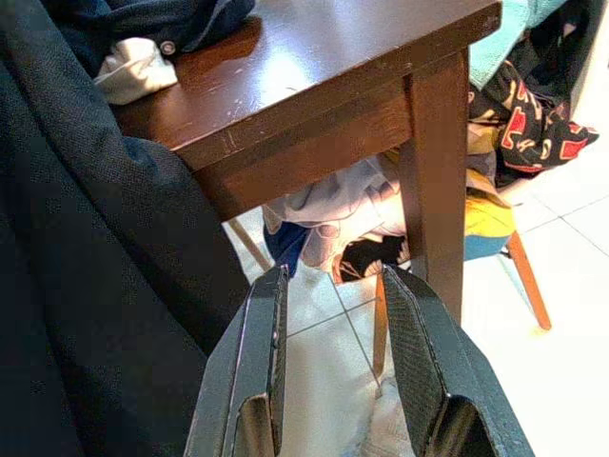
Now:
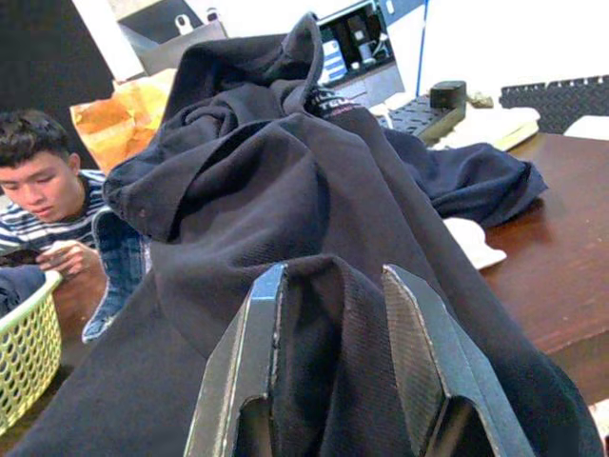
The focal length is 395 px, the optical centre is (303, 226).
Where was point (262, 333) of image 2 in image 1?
on the gripper
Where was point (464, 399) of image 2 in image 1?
on the gripper
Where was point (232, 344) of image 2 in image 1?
on the gripper
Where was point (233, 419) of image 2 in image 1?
on the gripper
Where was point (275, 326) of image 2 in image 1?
on the gripper
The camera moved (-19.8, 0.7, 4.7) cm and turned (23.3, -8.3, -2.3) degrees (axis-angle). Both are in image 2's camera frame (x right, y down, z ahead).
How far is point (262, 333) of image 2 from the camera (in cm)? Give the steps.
In image 1: it moves with the camera, so can't triangulate
Depth ~ 7.8 cm
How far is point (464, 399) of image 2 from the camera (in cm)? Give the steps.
In image 1: it moves with the camera, so can't triangulate
Depth ~ 6.4 cm
